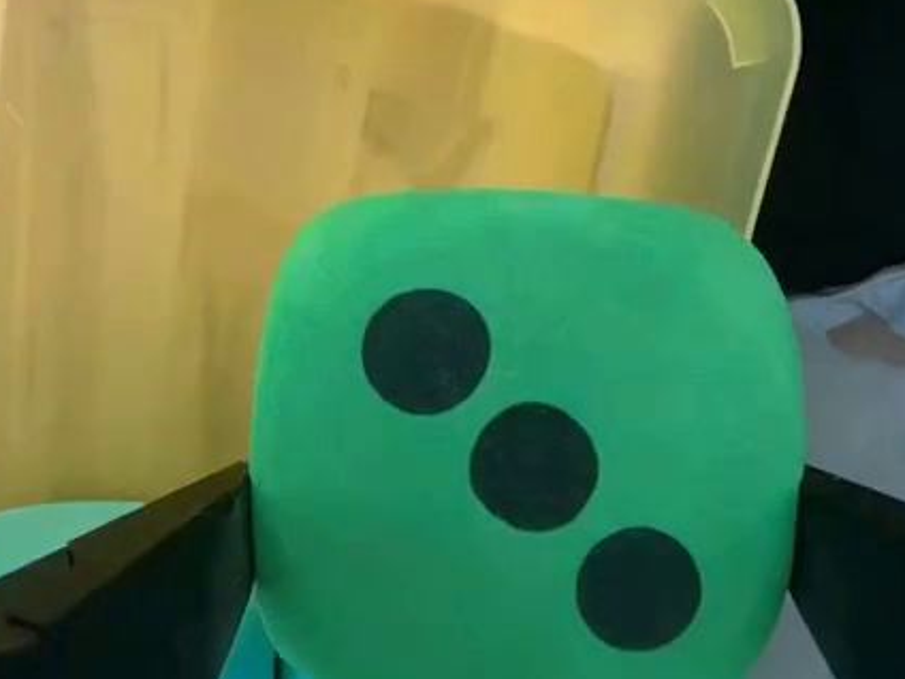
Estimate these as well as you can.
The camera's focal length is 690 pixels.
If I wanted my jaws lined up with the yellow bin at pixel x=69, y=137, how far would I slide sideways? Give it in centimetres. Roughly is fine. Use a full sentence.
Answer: Compared with the fingertips, the yellow bin at pixel x=69, y=137 sits off to the side by 11 centimetres left.
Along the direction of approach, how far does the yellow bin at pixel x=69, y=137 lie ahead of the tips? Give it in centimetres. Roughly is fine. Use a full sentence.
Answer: Moving straight along its axis, the tool tip reaches the level of the yellow bin at pixel x=69, y=137 after 9 centimetres.
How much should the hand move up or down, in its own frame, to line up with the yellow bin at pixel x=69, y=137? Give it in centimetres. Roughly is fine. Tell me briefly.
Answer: Move 5 centimetres up.
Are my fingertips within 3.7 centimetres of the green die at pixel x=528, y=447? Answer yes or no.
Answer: yes
